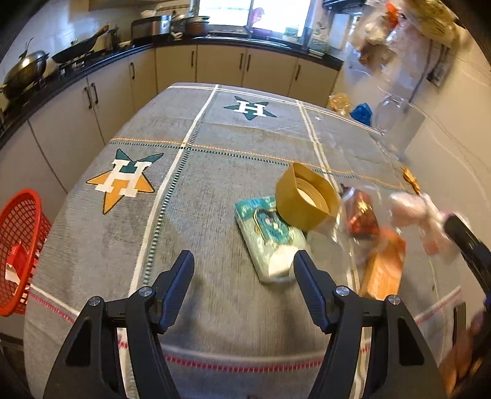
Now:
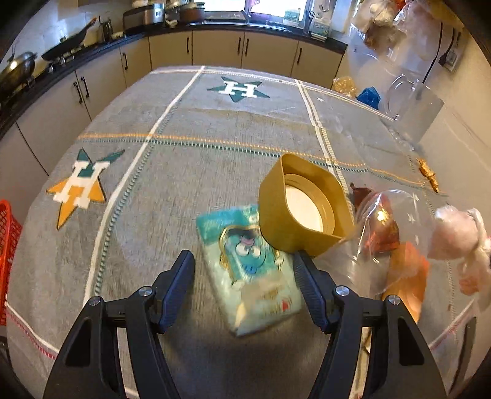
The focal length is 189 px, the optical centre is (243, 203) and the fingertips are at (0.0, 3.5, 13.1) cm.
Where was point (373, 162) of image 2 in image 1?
[360, 171]
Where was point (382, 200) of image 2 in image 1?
[362, 194]
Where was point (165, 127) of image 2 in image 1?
[196, 137]
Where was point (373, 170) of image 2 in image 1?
[359, 176]
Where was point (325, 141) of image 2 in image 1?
[321, 154]
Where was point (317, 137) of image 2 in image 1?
[314, 150]
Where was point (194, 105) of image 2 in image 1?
[216, 121]
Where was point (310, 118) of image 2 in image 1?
[309, 135]
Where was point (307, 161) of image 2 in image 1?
[308, 169]
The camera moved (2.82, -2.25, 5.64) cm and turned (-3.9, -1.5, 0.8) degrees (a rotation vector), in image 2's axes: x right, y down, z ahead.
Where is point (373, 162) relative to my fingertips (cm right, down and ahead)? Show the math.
In image 1: (360, 171)
Lens distortion: too large to triangulate
Depth ≈ 21.6 cm
Right of the camera ≈ 18.2 cm
Down from the camera ≈ -5.8 cm
From the fingertips = (right, down, depth) − fingertips = (18.2, -5.8, 21.6) − (0.0, 3.5, 13.1) = (18.2, -9.3, 8.5) cm
Would the fingertips close on that exact spot? no
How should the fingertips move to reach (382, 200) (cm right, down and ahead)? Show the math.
In image 1: (362, 194)
Lens distortion: too large to triangulate
Depth ≈ 13.6 cm
Right of the camera ≈ 12.4 cm
Down from the camera ≈ -0.3 cm
From the fingertips = (right, down, depth) − fingertips = (12.4, -0.3, 13.6) − (0.0, 3.5, 13.1) = (12.4, -3.8, 0.5) cm
Would the fingertips close on that exact spot? no
